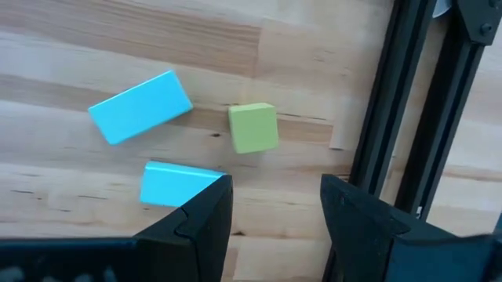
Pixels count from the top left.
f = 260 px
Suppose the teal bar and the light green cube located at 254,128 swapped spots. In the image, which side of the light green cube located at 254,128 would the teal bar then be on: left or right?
right
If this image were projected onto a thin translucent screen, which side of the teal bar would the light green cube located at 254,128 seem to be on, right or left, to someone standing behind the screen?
left
